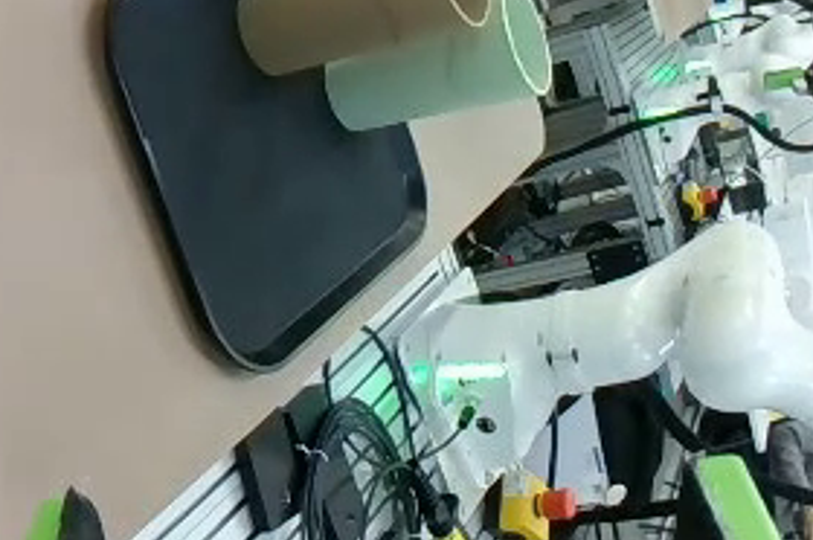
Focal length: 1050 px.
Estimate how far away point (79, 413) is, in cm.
52.0
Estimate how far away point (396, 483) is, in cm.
103.7
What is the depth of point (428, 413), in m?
1.117
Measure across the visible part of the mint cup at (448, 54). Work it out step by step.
Actual size ~ 16.9 cm
Endpoints: (327, 79), (544, 35)
Apparent size = sqrt((544 - 327)**2 + (79 - 35)**2) = 221 px
